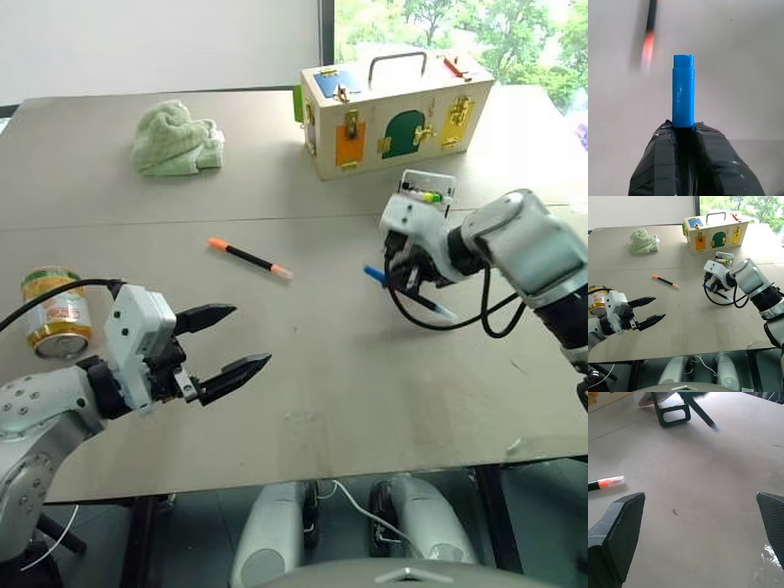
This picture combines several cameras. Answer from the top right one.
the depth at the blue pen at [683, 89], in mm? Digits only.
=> 91
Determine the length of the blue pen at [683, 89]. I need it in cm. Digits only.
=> 3
